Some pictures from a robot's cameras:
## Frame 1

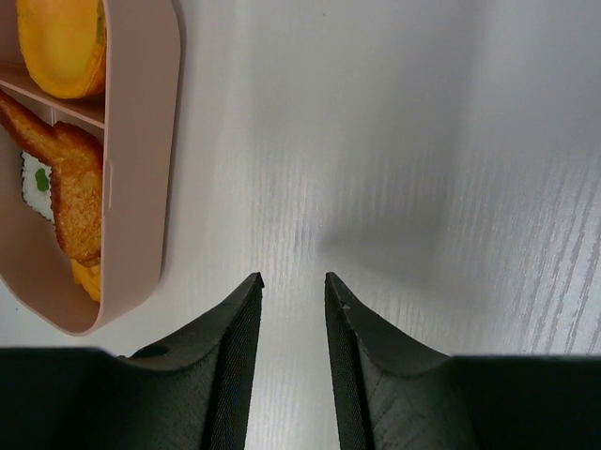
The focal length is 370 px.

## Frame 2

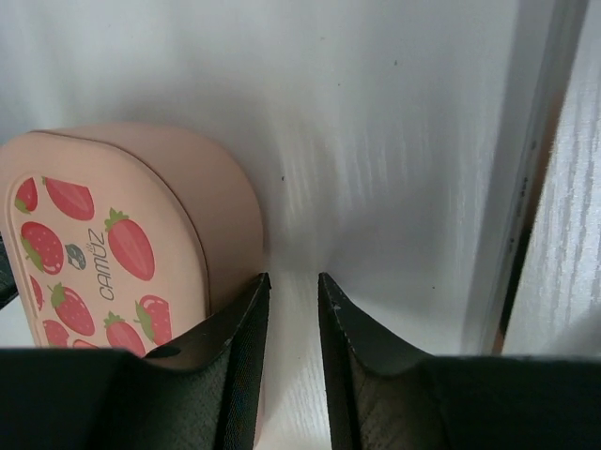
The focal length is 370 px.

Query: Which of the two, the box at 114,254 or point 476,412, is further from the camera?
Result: the box at 114,254
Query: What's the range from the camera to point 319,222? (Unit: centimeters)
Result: 14.2 cm
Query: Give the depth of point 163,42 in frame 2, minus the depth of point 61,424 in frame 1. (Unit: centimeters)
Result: 11.2 cm
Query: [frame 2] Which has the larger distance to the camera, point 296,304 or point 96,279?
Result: point 296,304
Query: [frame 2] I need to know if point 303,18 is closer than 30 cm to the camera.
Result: yes
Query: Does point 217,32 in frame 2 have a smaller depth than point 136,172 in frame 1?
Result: yes
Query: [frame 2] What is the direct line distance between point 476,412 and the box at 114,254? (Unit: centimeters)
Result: 12.2 cm
